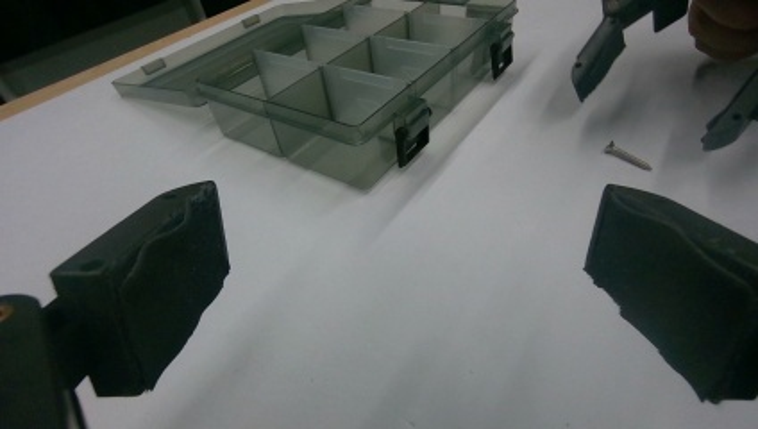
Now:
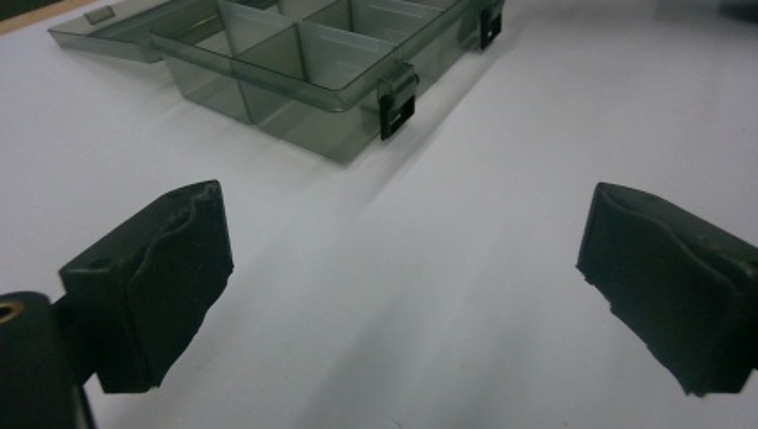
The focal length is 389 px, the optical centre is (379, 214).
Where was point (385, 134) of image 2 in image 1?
[402, 162]
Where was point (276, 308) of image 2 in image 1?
[303, 319]
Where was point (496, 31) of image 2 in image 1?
[507, 61]
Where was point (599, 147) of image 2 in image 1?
[608, 167]
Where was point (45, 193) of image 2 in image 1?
[108, 223]
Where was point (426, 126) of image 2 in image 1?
[441, 152]
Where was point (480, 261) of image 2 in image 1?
[489, 276]
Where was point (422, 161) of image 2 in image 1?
[437, 185]
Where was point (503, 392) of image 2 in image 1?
[509, 395]
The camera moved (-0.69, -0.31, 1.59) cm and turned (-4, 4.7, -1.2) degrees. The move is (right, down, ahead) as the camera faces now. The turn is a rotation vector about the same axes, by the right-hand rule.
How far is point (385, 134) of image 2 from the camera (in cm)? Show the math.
Same point in image 1: (402, 162)
Lens distortion: small
With the camera's turn undone = (402, 162) rotated by (4, -4.7, 1.2) degrees = (372, 134)
Disparity in x = 372 - 385 = -13 px
Pixels from centre = 372 - 379 = -7 px
Depth = (focal length × move right - pixels from centre × move ahead) / disparity = (389 × (-0.69) - (-7) × 1.59) / (-13) = (-268.41 - (-11.13)) / (-13) = -257.28 / (-13) = 19.8 cm
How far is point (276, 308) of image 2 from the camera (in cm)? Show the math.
Same point in image 1: (303, 319)
Lens distortion: small
With the camera's turn undone = (303, 319) rotated by (4, -4.7, 1.2) degrees = (269, 290)
Disparity in y = 290 - 308 = -18 px
Pixels from centre = 290 - 214 = 76 px
Depth = (focal length × move down - pixels from centre × move ahead) / disparity = (389 × (-0.31) - 76 × 1.59) / (-18) = (-120.59 - 120.84) / (-18) = -241.43 / (-18) = 13.4 cm
